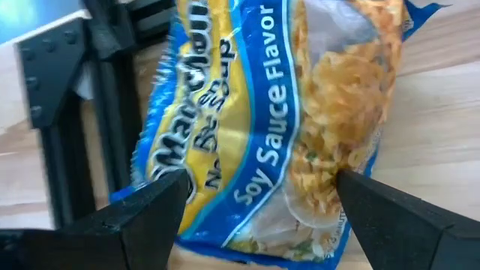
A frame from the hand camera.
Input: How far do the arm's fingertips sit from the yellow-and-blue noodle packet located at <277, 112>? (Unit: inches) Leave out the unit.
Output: 1.2
